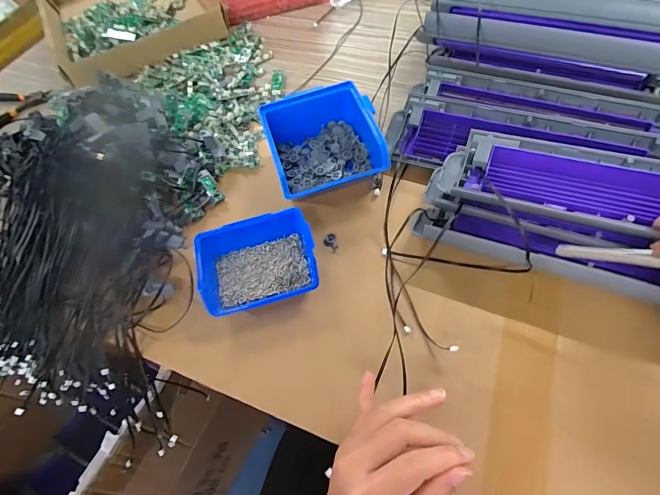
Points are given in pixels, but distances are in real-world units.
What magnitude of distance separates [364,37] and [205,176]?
36.5 cm

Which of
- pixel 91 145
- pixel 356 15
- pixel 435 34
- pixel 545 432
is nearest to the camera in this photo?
pixel 545 432

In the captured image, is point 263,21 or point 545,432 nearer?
point 545,432

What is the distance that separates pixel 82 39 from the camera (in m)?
0.65

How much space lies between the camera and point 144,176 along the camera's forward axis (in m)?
0.45

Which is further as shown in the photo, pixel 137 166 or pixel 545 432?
pixel 137 166

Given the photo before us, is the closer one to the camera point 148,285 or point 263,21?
point 148,285

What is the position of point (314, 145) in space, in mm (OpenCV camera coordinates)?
(-19, -125, 488)

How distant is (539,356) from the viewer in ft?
1.09

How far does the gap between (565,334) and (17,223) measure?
1.786ft

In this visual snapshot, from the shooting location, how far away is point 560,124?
0.41 metres

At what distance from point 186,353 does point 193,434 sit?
1.337 ft

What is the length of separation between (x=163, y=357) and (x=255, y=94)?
1.258 ft

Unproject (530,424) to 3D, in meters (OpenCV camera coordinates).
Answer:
(0.158, 0.139, 0.311)

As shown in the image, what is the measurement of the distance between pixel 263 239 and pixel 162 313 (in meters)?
0.12

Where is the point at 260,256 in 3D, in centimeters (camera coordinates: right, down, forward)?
(-7.0, 0.9, 40.0)

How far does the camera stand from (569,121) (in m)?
0.41

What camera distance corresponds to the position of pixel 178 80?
1.970 ft

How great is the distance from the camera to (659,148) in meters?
0.39

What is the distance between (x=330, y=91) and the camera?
1.524 ft

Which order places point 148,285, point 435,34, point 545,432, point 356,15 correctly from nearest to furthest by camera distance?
1. point 545,432
2. point 148,285
3. point 435,34
4. point 356,15

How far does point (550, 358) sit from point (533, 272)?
3.20 inches

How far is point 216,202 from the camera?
461 millimetres
